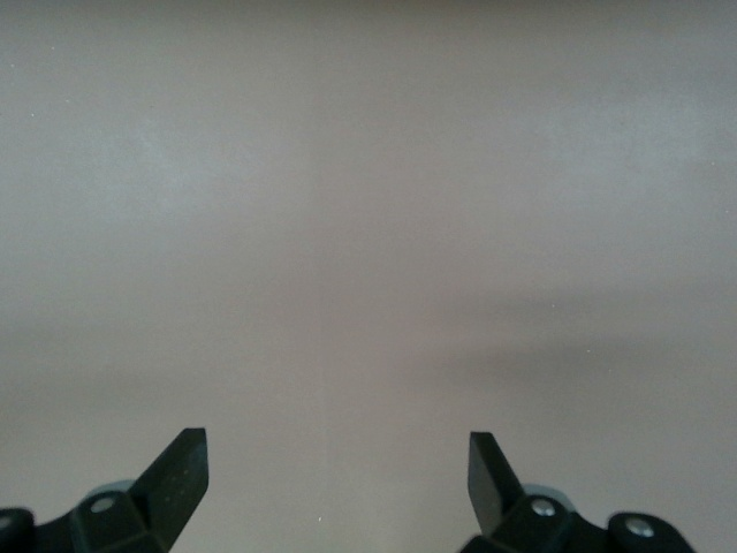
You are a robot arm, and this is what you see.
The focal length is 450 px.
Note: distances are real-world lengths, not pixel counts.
If I drew a straight line from the point at 63,28 to the point at 14,401, how long would it be?
Answer: The estimated distance from the point at 14,401 to the point at 63,28 is 46.5 centimetres.
Could you estimate how far the point at 14,401 is from the camera?
Answer: The point at 14,401 lies at roughly 57.1 centimetres from the camera.
If you stretched a string from the point at 385,335 straight to the point at 518,204, how long would it be?
Answer: The actual distance between the point at 385,335 and the point at 518,204 is close to 23.4 centimetres.
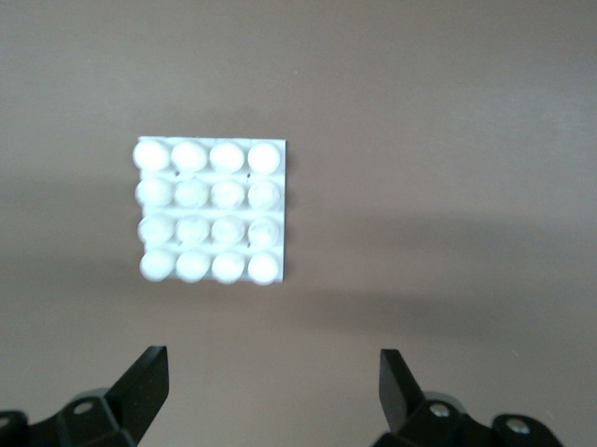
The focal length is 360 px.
If I drew a straight line from the point at 234,181 to the point at 285,181, how long would it be?
Answer: The estimated distance from the point at 285,181 to the point at 234,181 is 4.5 centimetres.
Could you estimate how far the point at 547,286 is from the camera?
Answer: The point at 547,286 lies at roughly 32.9 centimetres from the camera.
If you stretched a string from the point at 502,396 straight to the point at 133,207, how long would it be?
Answer: The actual distance between the point at 502,396 and the point at 133,207 is close to 39.7 centimetres.
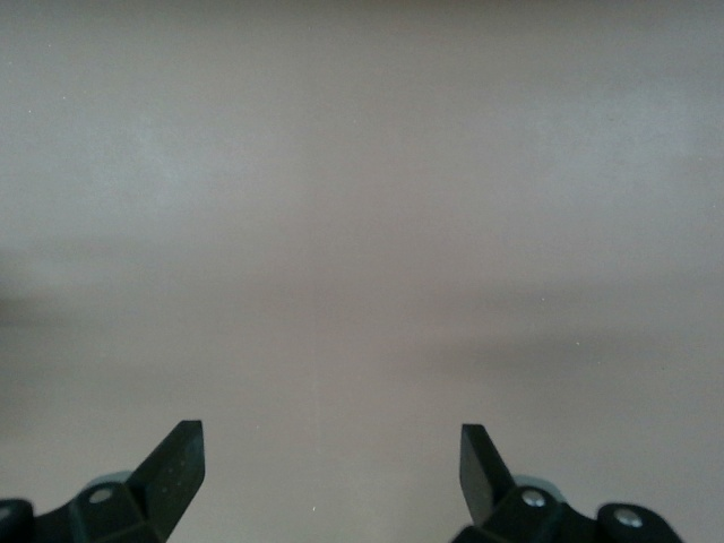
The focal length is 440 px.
If I drew a straight line from the point at 427,54 to the point at 292,455, how long would it be?
Answer: The estimated distance from the point at 292,455 to the point at 427,54 is 54.3 centimetres.
Could you estimate how far the point at 503,114 is from the camera?
Answer: The point at 503,114 lies at roughly 53.5 centimetres from the camera.
If you stretched a string from the point at 503,138 straight to the point at 354,287, how long would it be?
Answer: The actual distance between the point at 503,138 and the point at 354,287 is close to 26.3 centimetres.
